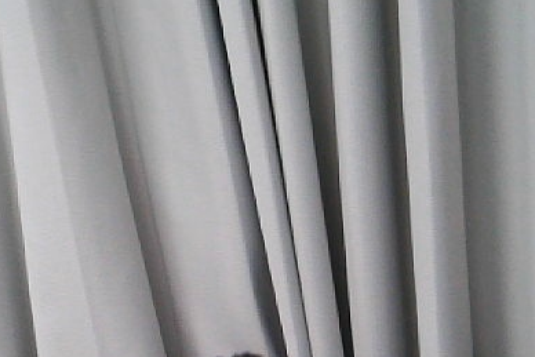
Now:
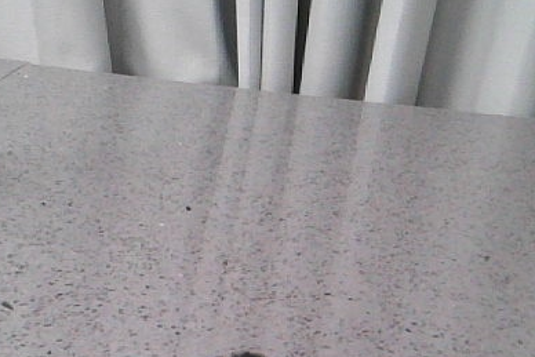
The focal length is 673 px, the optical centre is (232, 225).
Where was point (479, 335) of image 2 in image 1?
out of view
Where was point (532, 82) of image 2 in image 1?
out of view
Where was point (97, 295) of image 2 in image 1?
out of view
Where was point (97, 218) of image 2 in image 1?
out of view
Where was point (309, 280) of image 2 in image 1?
out of view
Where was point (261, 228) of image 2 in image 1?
out of view
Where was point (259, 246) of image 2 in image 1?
out of view
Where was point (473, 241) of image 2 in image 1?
out of view
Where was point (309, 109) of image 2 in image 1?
out of view
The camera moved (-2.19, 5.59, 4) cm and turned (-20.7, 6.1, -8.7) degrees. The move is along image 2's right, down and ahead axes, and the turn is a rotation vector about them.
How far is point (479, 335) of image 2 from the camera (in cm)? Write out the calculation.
In image 1: out of view, so can't triangulate
Estimated depth ≈ 28.2 cm
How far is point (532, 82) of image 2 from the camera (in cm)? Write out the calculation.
In image 1: out of view, so can't triangulate
Estimated depth ≈ 59.5 cm
